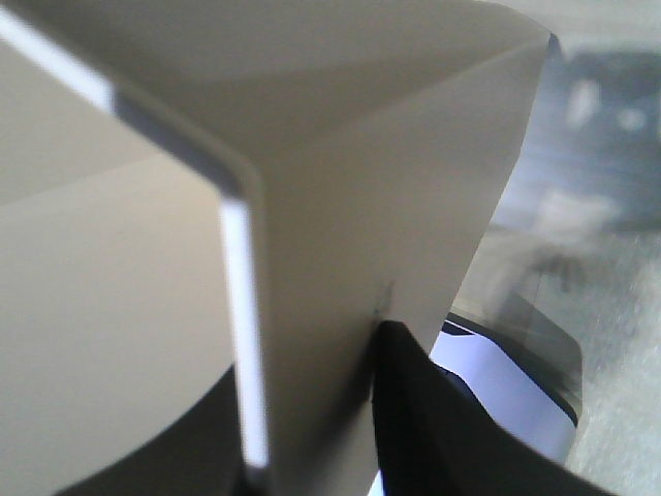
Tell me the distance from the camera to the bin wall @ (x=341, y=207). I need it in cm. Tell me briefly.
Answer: 9.4 cm.
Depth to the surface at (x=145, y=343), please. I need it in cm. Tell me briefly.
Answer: I'd say 25.0 cm.
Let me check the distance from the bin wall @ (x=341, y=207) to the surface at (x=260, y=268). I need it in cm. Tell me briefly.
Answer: Estimated: 2.7 cm.
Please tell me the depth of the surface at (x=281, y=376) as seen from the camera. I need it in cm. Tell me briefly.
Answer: Its depth is about 8.4 cm.
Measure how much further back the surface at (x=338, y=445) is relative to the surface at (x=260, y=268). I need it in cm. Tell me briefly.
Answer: Just about 5.2 cm.
